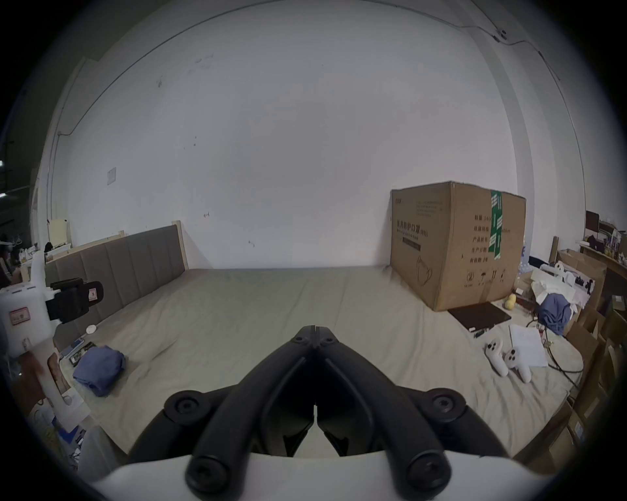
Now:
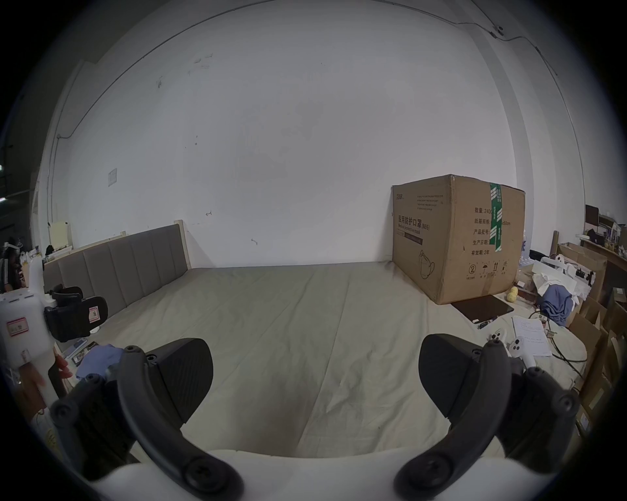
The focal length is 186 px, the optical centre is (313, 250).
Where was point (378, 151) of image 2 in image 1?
[378, 155]
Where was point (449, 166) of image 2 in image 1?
[449, 170]
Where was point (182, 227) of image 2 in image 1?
[180, 228]
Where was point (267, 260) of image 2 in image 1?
[264, 262]
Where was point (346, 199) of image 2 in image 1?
[345, 203]
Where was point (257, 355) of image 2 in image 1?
[250, 360]
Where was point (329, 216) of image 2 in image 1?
[328, 219]
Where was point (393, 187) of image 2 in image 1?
[392, 191]
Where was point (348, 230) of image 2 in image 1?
[346, 234]
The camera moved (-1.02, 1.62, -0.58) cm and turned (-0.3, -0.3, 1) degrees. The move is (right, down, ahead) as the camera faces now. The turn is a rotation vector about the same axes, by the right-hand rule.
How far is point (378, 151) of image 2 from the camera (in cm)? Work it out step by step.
Match in image 1: (378, 155)
Lens distortion: too large to triangulate
Estimated depth ~ 101.6 cm
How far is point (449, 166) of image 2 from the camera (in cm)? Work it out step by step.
Match in image 1: (449, 170)
Lens distortion: too large to triangulate
Estimated depth ~ 97.8 cm
